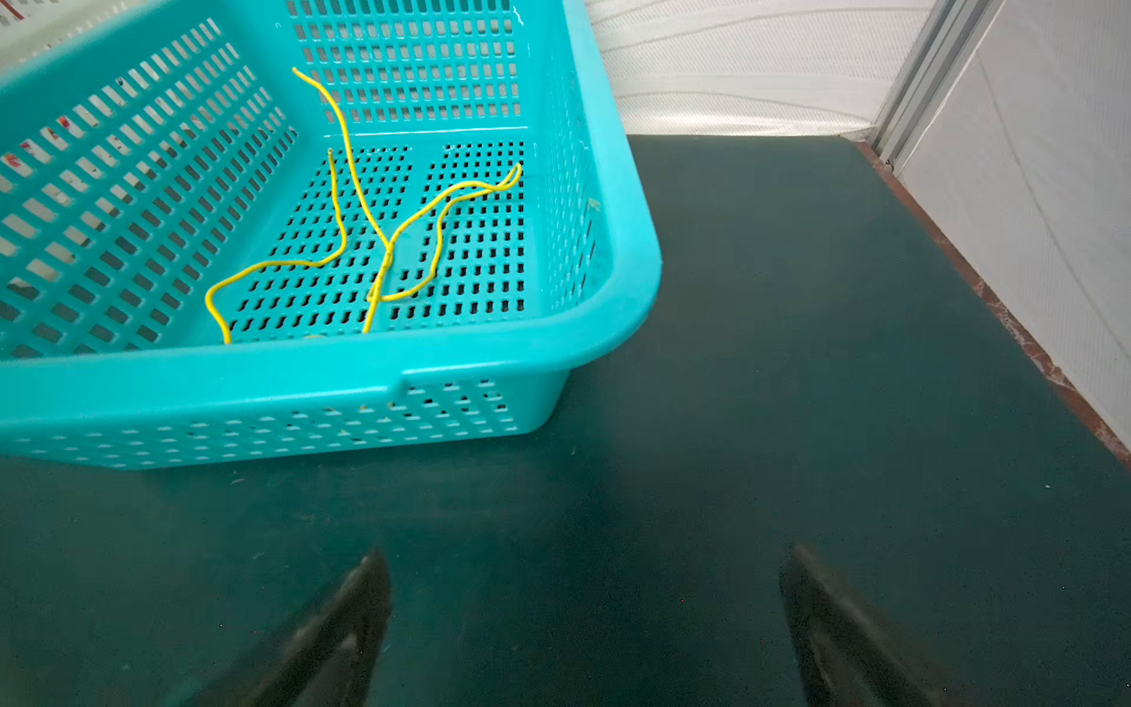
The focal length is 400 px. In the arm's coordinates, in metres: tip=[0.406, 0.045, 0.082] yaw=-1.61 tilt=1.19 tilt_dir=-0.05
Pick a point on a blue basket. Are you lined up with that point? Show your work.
Blue basket: at (166, 136)
Spot straight below the gripper: (579, 618)
Offset right in the image ≈ -0.229 m
Offset up in the image ≈ 0.203 m
Image right, in the arm's axes = (cos(yaw), sin(yaw)) = (cos(-1.61), sin(-1.61)) = (-0.039, -0.999)
Image up, in the arm's axes = (-sin(yaw), cos(yaw)) = (0.999, -0.039)
Move = offset right × image right + offset up × image up = -0.229 × (-0.039, -0.999) + 0.203 × (0.999, -0.039) = (0.212, 0.221) m
Goal = tip + move = (0.406, 0.045) + (0.212, 0.221) = (0.618, 0.266) m
Length of the move = √(0.212² + 0.221²) = 0.306 m
Lined up (within 0.02 m)? 0.306 ≥ 0.02, so no
